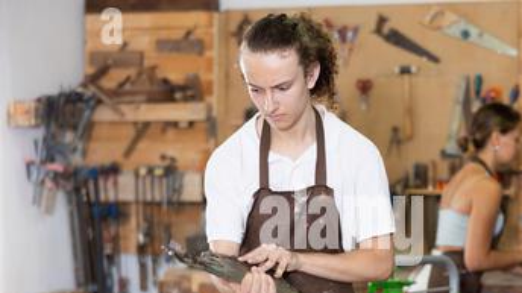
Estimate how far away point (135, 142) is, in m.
6.52
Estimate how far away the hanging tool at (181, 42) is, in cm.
637.9
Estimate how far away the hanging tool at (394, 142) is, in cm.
608.2
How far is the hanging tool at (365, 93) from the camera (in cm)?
607.4
